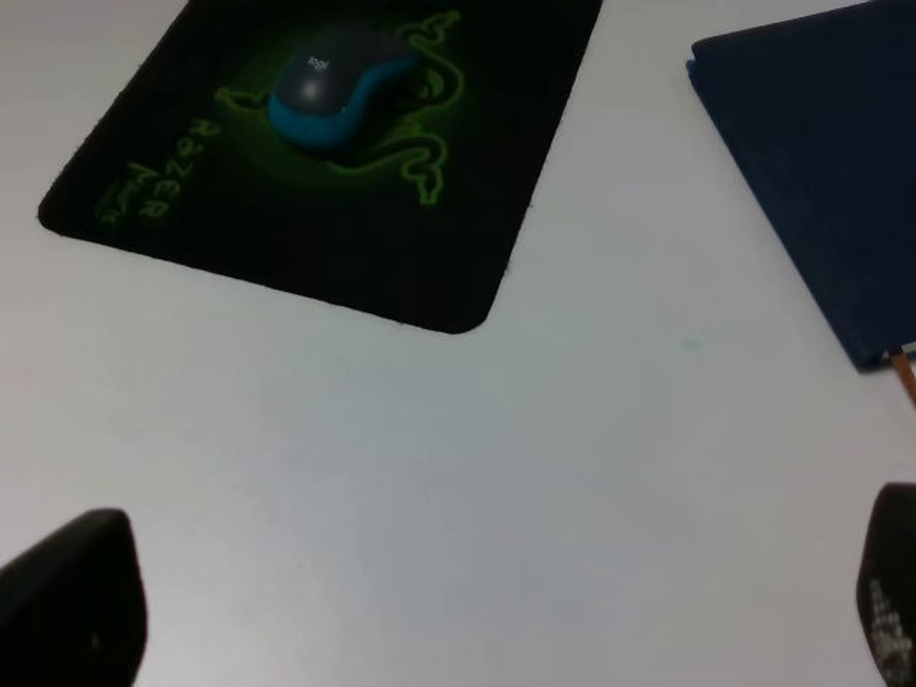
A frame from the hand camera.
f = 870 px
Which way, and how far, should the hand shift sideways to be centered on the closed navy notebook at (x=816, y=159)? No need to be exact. Right by 175 mm
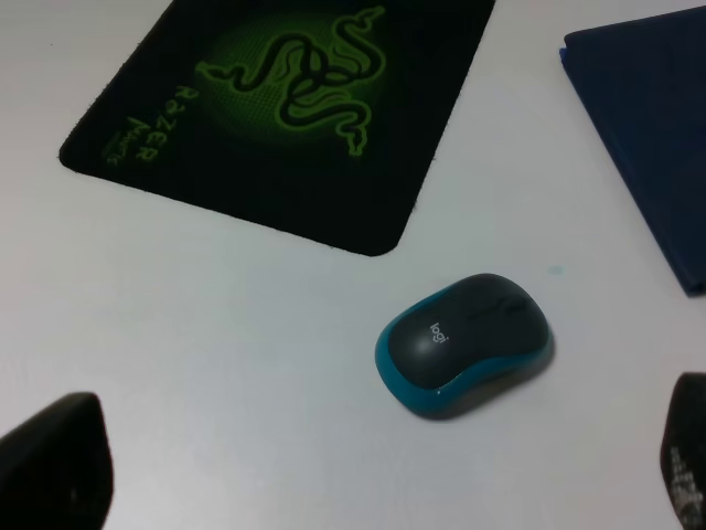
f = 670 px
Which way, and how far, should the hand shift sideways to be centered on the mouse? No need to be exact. Right by 50 mm
